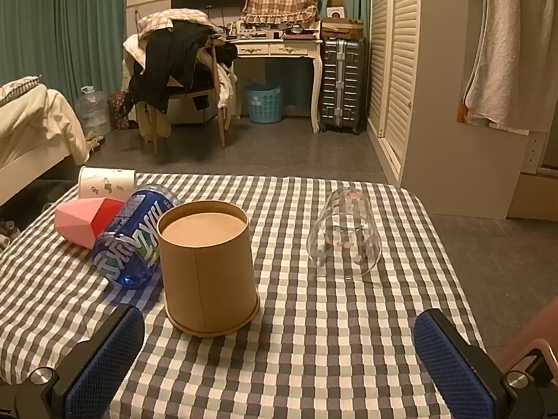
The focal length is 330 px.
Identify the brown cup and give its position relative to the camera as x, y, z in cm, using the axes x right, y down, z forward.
(-5.2, 2.4, 22.2)
